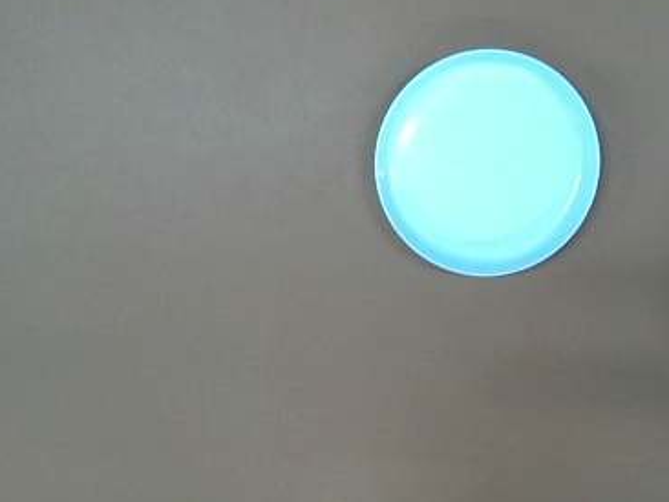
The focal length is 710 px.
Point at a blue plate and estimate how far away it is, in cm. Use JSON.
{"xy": [488, 145], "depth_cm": 59.5}
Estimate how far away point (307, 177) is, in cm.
61.6
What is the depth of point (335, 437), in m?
0.657
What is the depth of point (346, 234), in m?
0.623
